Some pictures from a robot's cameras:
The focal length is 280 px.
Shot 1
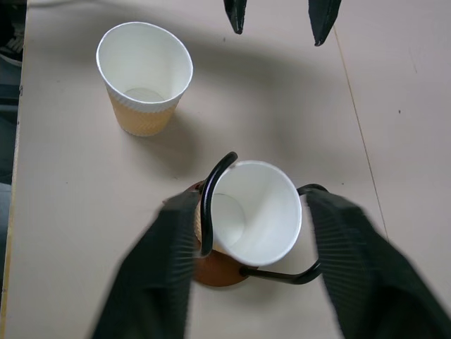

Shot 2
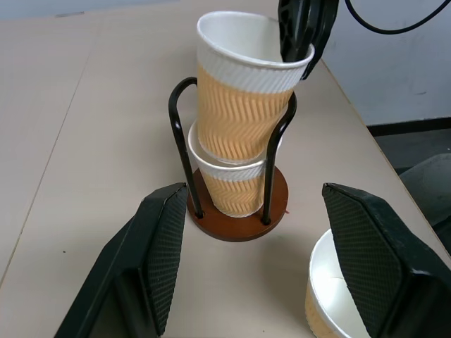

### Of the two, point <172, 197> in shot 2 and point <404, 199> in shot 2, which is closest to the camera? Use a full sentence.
Of point <172, 197> in shot 2 and point <404, 199> in shot 2, nearest the camera position is point <172, 197> in shot 2.

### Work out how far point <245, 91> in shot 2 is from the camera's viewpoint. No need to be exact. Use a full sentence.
Along the camera's viewing axis, point <245, 91> in shot 2 is 0.16m out.

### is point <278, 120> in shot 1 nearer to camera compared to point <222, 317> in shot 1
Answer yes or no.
no

